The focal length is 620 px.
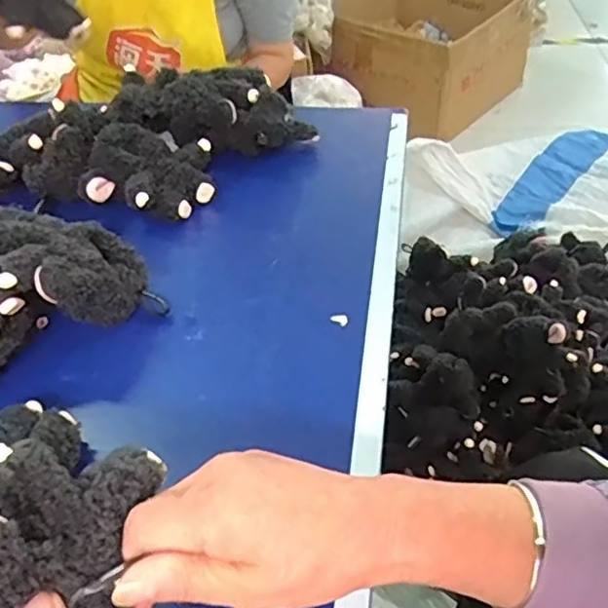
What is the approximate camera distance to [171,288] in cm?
54.1

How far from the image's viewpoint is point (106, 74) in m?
1.016

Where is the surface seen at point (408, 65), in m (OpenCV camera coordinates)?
(0.262, -0.595, 1.548)

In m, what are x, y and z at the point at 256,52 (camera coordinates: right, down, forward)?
(-0.081, -0.431, 1.060)

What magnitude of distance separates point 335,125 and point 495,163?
0.855 metres

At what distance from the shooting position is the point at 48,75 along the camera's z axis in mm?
1496

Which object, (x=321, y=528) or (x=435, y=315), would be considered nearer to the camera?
(x=321, y=528)

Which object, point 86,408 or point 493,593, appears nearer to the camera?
point 493,593

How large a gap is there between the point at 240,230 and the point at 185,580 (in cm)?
38.5

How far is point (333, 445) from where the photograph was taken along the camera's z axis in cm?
41.3

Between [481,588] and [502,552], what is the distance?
2.2 centimetres

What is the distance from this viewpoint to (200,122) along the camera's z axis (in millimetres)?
665

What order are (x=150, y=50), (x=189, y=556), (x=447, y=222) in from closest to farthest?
1. (x=189, y=556)
2. (x=150, y=50)
3. (x=447, y=222)

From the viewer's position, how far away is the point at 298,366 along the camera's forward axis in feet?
1.546

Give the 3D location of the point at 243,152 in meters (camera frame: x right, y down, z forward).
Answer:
(-0.067, -0.165, 0.677)

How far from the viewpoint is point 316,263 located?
0.566 meters

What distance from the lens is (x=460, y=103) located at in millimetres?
1630

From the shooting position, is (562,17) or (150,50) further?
(562,17)

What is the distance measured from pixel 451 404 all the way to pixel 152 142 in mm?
561

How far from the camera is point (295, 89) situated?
1442mm

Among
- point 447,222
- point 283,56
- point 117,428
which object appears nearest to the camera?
point 117,428

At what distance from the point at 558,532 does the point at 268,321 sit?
27.4 centimetres

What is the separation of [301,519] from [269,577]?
28mm
